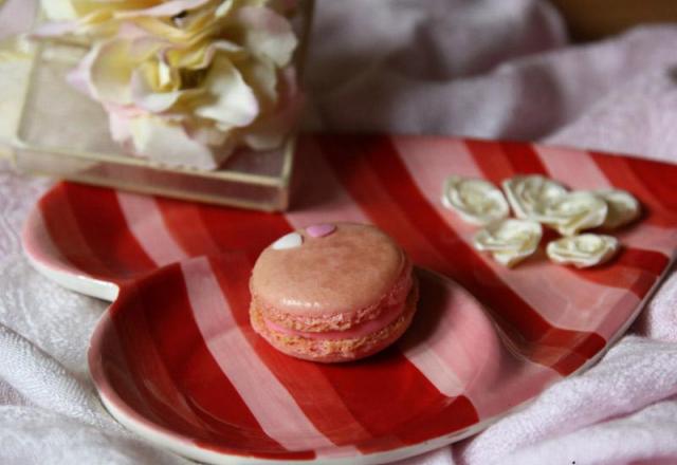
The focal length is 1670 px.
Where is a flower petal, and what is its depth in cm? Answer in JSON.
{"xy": [170, 144], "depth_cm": 51.7}
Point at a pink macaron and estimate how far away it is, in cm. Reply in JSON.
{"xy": [332, 293], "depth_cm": 45.0}
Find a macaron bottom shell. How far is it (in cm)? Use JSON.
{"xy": [336, 346], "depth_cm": 45.6}
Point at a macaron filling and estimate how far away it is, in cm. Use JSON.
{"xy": [348, 332], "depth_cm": 45.4}
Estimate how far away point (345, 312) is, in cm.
44.9
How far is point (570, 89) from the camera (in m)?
0.630
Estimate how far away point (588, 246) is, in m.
0.507
